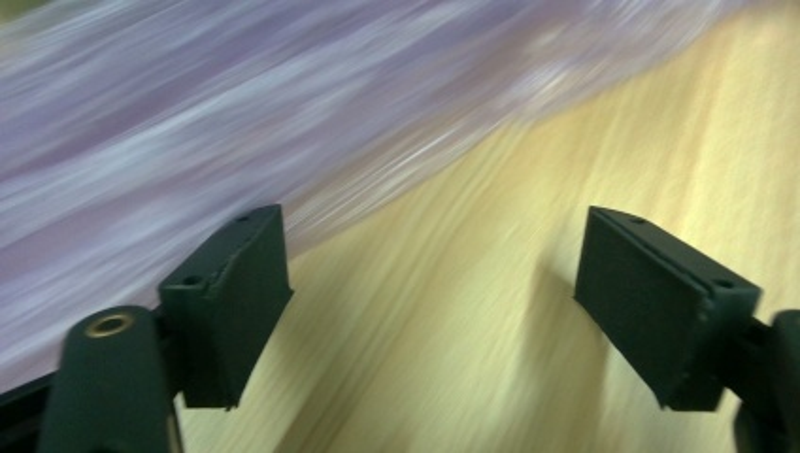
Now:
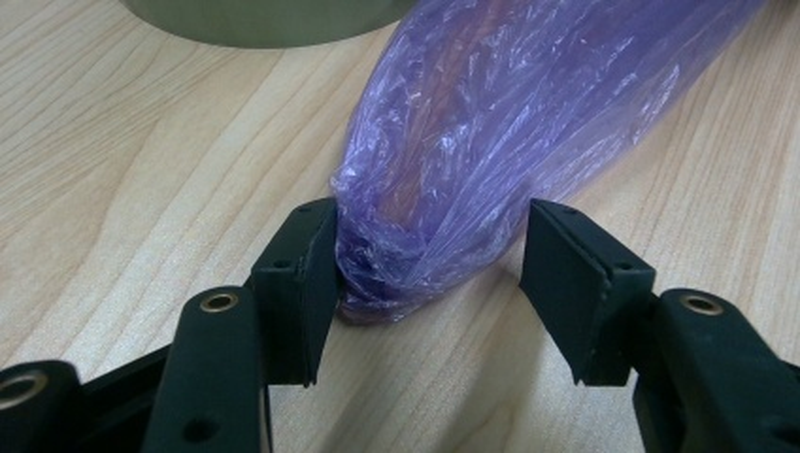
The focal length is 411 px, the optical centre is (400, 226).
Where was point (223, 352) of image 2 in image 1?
on the gripper
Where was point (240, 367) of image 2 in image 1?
on the gripper
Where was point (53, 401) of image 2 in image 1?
on the gripper
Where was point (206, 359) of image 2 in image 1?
on the gripper
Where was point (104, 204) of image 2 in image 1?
out of view
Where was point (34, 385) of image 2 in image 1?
on the gripper
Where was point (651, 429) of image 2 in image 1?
on the gripper
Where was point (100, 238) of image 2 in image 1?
out of view
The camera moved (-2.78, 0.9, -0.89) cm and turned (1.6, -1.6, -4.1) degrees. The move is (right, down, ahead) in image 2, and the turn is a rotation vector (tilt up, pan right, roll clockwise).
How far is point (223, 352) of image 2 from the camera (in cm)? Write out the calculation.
In image 1: it moves with the camera, so can't triangulate
Depth by eye ≈ 5.8 cm
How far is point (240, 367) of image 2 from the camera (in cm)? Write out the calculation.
In image 1: it moves with the camera, so can't triangulate
Depth by eye ≈ 5.5 cm
